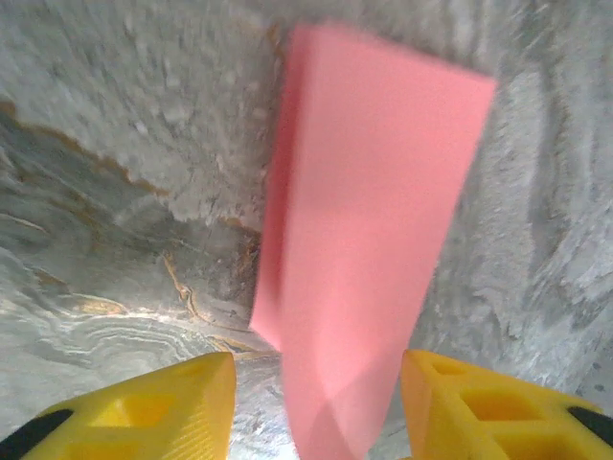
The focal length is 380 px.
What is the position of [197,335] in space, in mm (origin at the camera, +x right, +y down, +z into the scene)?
(-38, 35, 124)

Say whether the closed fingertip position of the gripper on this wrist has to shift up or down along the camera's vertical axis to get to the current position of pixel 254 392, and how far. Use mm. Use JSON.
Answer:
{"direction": "down", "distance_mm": 30}

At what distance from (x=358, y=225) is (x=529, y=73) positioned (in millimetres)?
111

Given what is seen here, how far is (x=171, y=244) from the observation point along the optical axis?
0.348 ft

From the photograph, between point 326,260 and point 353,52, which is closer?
point 353,52

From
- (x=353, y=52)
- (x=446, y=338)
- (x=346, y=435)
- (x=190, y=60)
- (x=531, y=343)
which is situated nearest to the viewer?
(x=190, y=60)

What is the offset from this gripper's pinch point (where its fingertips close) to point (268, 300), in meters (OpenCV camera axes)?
(-0.016, -0.011, 0.039)

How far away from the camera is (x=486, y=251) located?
215 mm

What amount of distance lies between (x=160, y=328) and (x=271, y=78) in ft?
0.266

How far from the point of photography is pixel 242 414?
15.3 centimetres

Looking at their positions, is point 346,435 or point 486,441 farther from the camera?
point 346,435

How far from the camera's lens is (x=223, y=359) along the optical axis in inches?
3.30

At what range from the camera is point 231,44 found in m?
0.093

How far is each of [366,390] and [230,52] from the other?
16.7 cm

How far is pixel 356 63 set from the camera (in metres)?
0.113

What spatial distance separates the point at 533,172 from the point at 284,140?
16.6cm

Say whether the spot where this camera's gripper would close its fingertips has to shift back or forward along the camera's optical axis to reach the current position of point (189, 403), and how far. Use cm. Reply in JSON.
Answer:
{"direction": "back", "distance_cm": 2.8}

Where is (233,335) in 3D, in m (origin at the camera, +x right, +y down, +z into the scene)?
(-0.028, 0.037, 0.133)

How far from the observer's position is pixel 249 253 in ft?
0.402

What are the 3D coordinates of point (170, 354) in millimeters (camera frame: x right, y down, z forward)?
(-46, 40, 121)

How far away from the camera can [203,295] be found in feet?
0.390

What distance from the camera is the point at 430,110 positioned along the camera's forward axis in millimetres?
139

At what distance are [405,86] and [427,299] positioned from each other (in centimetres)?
11.5

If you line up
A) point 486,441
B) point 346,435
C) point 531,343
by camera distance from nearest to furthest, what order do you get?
1. point 486,441
2. point 346,435
3. point 531,343

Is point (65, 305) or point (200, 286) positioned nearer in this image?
point (65, 305)

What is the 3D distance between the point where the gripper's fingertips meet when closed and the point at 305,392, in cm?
7.7
